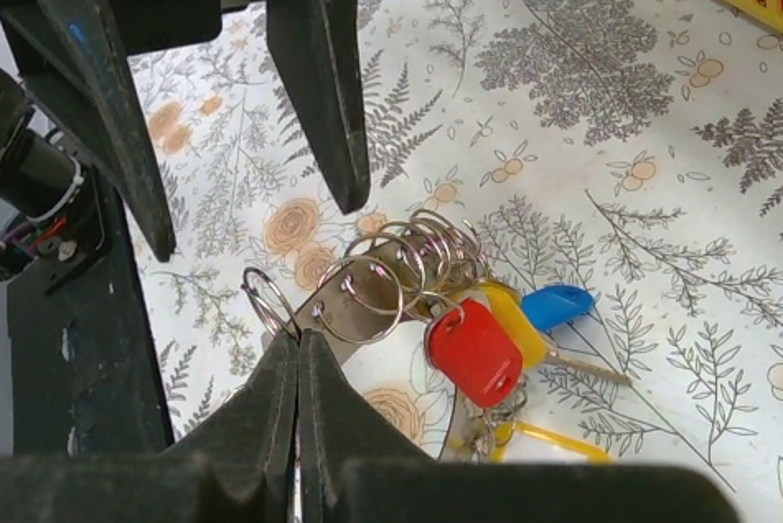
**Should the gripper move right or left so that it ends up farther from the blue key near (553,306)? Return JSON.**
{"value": "left"}

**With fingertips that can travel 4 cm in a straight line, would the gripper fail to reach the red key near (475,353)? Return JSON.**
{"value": true}

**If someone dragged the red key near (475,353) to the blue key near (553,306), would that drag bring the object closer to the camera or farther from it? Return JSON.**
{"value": "farther"}

